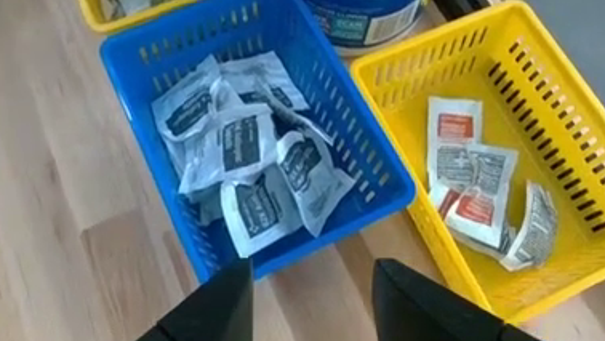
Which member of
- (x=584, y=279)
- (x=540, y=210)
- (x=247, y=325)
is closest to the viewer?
(x=247, y=325)

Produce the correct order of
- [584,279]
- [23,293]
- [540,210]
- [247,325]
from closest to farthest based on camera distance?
1. [247,325]
2. [584,279]
3. [23,293]
4. [540,210]

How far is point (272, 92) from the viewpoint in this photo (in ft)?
1.06

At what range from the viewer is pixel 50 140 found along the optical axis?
314 millimetres

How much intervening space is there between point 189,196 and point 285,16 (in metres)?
0.12

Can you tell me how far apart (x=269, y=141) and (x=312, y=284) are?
8.8 centimetres

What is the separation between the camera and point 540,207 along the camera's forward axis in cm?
30.3

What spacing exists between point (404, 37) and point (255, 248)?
0.18 meters

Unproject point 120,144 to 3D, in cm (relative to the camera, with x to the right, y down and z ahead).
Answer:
(-11.4, -1.6, 31.6)

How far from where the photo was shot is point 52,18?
346mm

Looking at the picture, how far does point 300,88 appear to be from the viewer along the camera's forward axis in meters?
0.33

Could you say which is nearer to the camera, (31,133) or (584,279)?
(584,279)

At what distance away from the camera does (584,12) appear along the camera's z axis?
147.0cm

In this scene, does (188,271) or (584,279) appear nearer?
(584,279)

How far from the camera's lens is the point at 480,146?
1.045 feet

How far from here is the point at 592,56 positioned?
141.8cm

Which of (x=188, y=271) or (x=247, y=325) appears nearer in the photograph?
(x=247, y=325)

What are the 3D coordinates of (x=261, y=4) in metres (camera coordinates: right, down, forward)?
(-0.025, -0.098, 0.306)

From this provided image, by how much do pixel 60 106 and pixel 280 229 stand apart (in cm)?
16.8

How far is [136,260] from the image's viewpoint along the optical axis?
0.29 m

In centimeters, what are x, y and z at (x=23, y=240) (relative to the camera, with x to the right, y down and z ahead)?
(-16.4, 4.1, 29.0)

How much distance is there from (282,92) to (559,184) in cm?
17.5

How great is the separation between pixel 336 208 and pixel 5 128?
213mm
